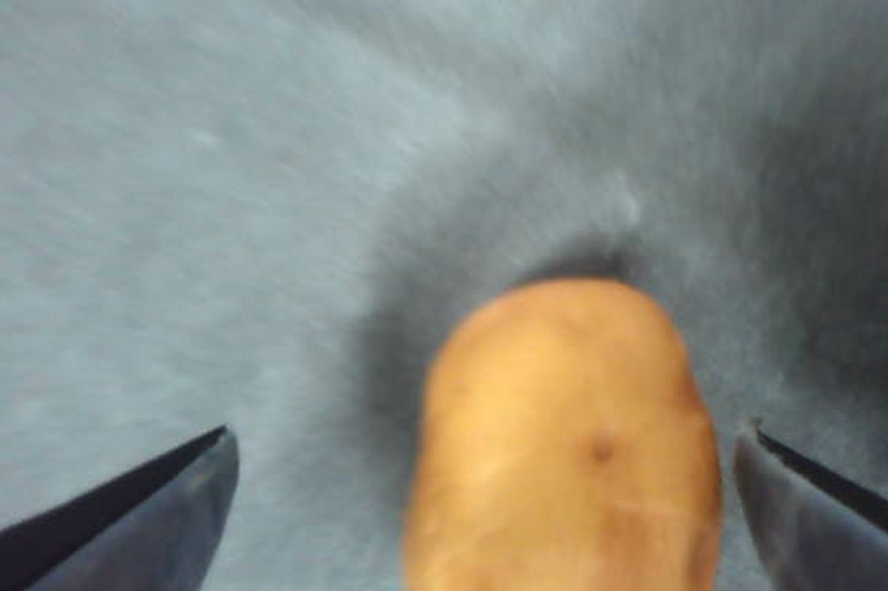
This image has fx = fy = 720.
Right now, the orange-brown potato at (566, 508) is 2.3 cm from the gripper tips.
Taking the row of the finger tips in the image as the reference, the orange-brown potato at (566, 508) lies below it.
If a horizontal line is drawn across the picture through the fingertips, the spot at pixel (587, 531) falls below it.
